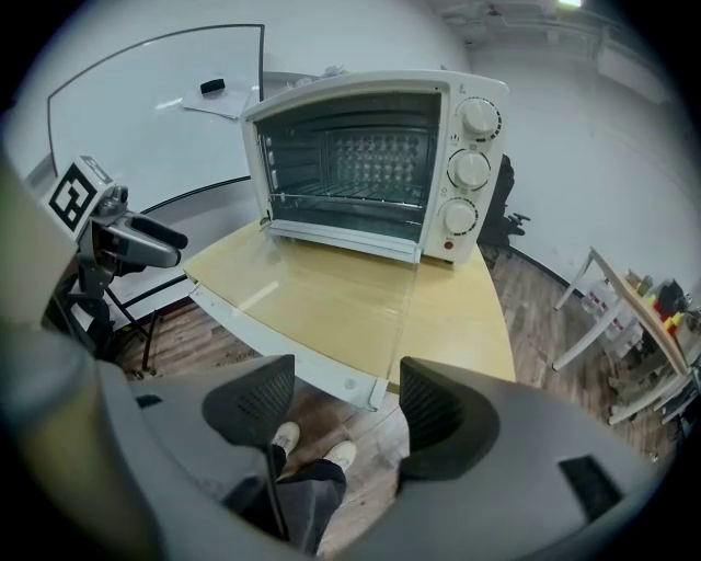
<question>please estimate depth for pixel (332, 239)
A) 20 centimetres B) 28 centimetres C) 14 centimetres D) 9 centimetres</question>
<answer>B</answer>
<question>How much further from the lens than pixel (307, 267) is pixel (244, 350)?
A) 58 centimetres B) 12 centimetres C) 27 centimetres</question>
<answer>A</answer>
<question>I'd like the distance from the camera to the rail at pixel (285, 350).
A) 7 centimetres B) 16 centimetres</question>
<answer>B</answer>
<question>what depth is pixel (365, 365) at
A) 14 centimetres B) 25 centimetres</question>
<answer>A</answer>
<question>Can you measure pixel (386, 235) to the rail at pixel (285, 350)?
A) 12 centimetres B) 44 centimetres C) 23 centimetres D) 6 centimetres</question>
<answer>C</answer>
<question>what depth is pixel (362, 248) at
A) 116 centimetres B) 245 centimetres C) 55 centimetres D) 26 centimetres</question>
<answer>D</answer>
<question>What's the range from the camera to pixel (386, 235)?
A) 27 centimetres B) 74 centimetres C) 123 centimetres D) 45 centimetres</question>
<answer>A</answer>
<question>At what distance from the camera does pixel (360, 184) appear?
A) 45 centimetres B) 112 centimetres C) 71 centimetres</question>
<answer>A</answer>
